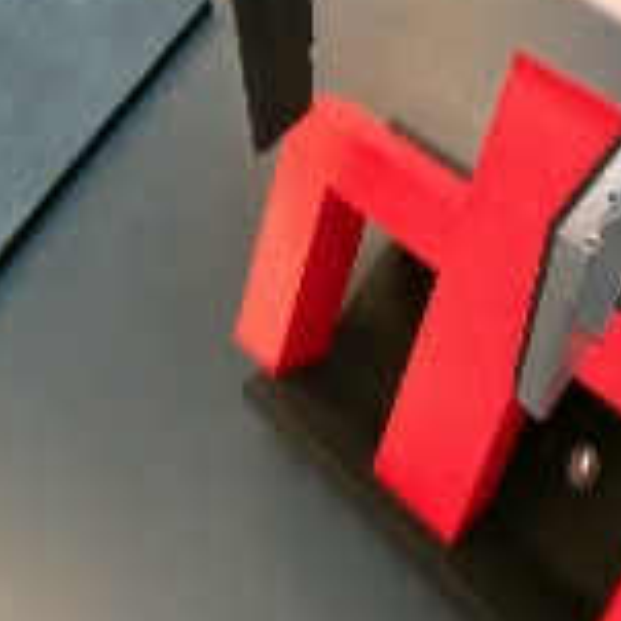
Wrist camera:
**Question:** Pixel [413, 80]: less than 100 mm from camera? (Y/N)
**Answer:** N.

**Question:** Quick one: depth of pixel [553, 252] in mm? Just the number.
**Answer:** 108

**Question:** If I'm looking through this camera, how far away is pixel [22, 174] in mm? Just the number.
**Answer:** 305

